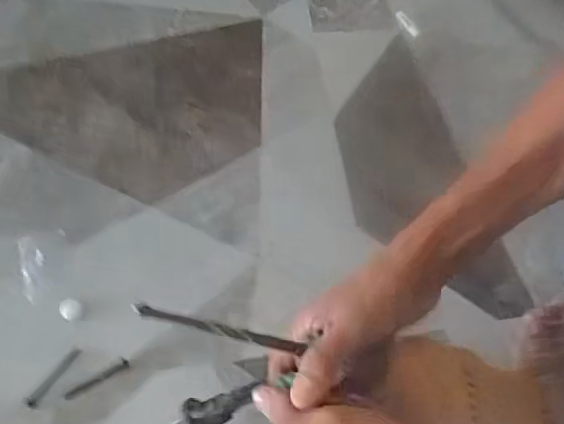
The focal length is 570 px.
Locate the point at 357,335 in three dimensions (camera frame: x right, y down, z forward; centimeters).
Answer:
(4.9, 8.0, 37.2)

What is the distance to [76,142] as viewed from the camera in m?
0.60

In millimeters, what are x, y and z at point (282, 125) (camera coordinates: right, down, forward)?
(1, -95, 631)

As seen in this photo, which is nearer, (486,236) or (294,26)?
(486,236)

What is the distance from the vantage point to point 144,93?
0.62 metres

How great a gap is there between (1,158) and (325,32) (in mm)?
380

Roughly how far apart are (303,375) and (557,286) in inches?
12.23

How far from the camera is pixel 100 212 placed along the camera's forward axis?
0.56 meters

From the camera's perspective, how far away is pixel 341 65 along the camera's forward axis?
2.136 feet

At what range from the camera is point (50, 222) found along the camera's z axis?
569 mm

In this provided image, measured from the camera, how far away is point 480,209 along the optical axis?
0.38 m

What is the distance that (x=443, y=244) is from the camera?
0.38 metres

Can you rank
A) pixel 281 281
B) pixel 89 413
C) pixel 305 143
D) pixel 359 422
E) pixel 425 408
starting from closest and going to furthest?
pixel 359 422 < pixel 425 408 < pixel 89 413 < pixel 281 281 < pixel 305 143

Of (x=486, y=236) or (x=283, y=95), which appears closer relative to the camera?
(x=486, y=236)

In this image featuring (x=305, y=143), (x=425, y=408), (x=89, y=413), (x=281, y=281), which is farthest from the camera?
(x=305, y=143)

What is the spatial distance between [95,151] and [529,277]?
451 mm

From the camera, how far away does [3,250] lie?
1.845 feet

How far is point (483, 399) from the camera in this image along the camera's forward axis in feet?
1.34

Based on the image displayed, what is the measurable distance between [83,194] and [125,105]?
10.8cm

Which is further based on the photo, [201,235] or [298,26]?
[298,26]

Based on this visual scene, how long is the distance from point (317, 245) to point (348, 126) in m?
0.14

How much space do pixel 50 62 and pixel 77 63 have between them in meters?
0.03

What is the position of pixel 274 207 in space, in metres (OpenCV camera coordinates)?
(-0.008, -0.005, 0.577)
